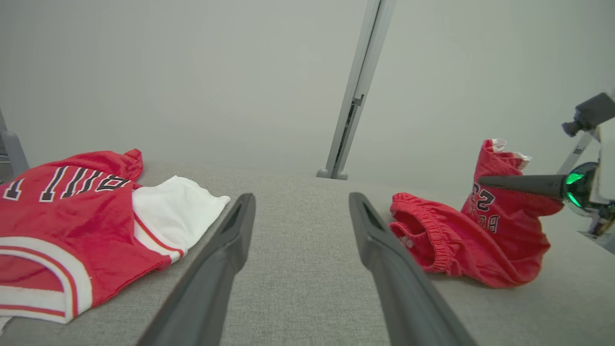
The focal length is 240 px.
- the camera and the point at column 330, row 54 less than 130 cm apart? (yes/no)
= yes
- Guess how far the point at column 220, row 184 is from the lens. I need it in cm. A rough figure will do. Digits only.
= 37
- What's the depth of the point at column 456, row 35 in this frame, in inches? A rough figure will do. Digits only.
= 27
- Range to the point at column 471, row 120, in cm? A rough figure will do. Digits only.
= 82
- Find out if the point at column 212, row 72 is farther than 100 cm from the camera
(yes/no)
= no
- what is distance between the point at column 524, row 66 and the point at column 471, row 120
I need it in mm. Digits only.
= 233
